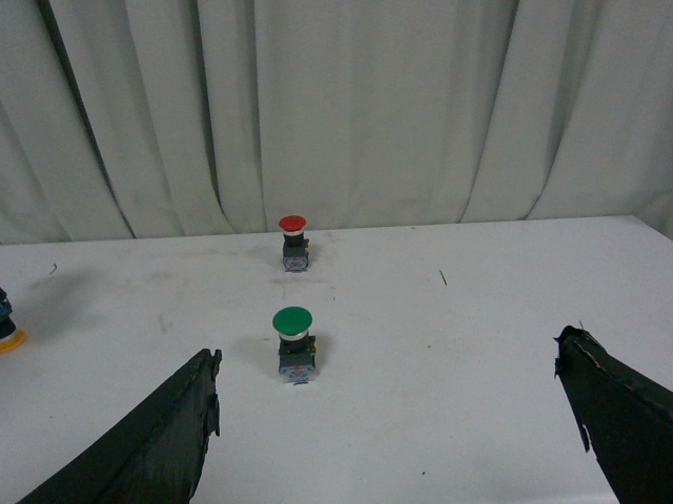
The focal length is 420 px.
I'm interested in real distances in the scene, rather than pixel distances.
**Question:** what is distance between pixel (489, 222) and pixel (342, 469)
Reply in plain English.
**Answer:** The distance of pixel (489, 222) from pixel (342, 469) is about 20.4 inches.

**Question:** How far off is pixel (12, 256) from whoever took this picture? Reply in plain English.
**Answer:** Along the camera's viewing axis, pixel (12, 256) is 26.7 inches out.

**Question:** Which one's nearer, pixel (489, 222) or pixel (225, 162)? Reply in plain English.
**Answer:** When pixel (489, 222) and pixel (225, 162) are compared by distance to the camera, the closer is pixel (225, 162).

